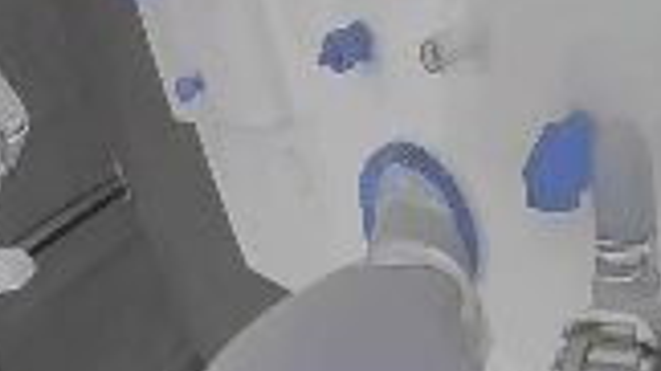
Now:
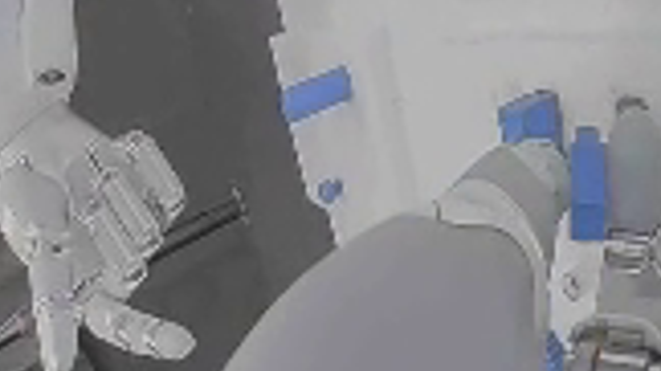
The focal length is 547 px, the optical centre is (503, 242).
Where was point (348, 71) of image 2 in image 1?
out of view
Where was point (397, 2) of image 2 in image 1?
out of view
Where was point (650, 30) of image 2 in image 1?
out of view
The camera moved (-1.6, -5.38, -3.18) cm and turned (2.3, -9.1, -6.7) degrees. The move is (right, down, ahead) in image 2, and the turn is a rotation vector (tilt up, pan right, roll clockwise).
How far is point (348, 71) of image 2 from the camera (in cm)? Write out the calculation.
In image 1: out of view, so can't triangulate
Depth by eye ≈ 28.2 cm
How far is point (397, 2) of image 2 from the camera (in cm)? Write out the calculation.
In image 1: out of view, so can't triangulate
Depth by eye ≈ 24.8 cm
